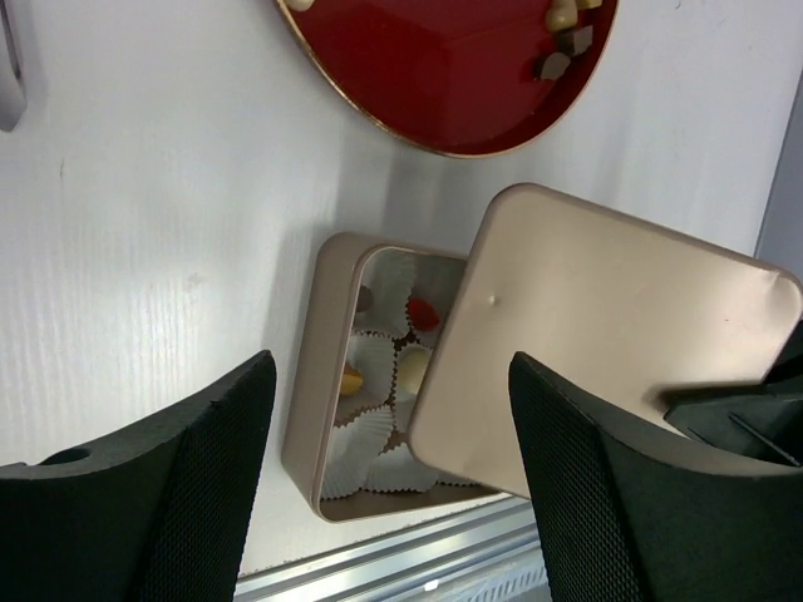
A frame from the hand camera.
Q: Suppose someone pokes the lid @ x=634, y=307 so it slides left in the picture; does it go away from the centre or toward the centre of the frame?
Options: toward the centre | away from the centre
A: toward the centre
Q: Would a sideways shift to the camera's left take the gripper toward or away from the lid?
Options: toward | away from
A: away from
